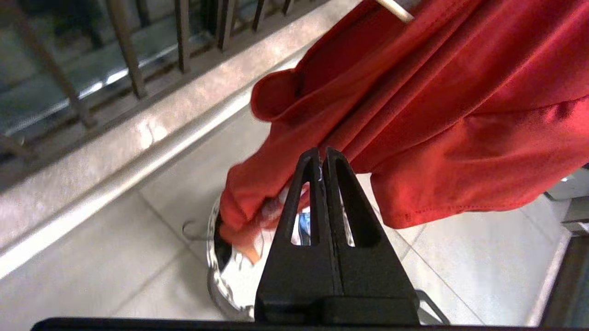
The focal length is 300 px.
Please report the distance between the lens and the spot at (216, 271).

653 mm

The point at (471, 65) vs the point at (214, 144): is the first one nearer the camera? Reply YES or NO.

YES

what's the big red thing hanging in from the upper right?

a piece of red fabric

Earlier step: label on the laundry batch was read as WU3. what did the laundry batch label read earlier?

The batch label read WU3.

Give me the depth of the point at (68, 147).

641 mm

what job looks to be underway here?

It looks like laundry is being handled over a container on the floor.

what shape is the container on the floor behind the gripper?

round

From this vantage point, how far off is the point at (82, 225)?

798 mm

